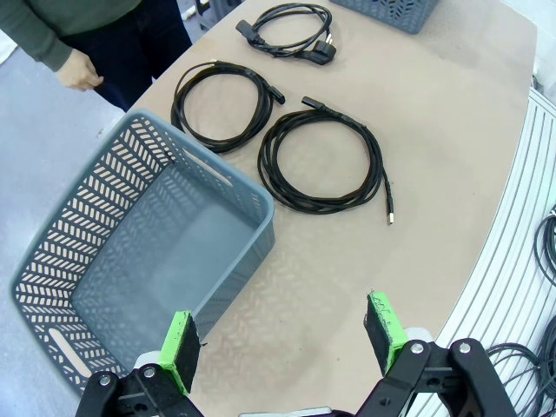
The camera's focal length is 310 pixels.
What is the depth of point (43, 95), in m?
1.652
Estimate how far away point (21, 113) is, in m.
1.634
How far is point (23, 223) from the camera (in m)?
1.379
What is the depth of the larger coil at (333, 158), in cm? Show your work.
True span ≈ 17.0 cm
Opposite edges: (260, 149), (382, 164)
Span in the image = √((382 − 260)² + (164 − 149)²) = 123 px
Distance from the camera = focal length × true span / span in the image = 310 × 17.0 / 123 = 42.8 cm
